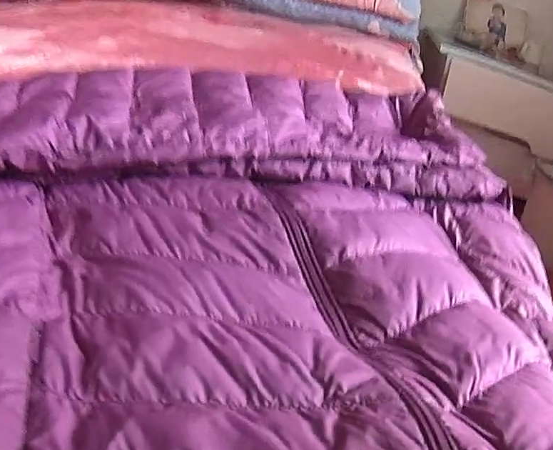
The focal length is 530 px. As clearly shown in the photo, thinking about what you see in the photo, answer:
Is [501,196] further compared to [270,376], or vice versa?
[501,196]

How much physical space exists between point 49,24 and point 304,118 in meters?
0.811

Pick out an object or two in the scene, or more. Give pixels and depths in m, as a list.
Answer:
- nightstand (508, 91): 1.469 m

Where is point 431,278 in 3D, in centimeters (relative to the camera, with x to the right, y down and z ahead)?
(9.2, 2.8, 30.7)

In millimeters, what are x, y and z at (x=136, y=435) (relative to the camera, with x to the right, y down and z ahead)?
(-50, 76, 177)

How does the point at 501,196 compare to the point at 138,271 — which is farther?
the point at 501,196

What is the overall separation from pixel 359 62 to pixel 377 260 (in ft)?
2.693

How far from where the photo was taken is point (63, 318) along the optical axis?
24.2 centimetres

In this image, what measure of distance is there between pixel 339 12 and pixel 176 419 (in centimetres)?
141.5

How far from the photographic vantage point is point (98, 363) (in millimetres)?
214

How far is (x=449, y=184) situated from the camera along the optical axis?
43.1 centimetres

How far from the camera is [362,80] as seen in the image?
0.915 meters

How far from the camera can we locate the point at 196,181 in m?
0.365

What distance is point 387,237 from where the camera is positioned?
0.339 meters

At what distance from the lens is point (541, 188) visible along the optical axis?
4.569 feet

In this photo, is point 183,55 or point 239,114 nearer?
point 239,114

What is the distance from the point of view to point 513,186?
1.630m

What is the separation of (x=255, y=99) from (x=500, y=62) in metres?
1.363
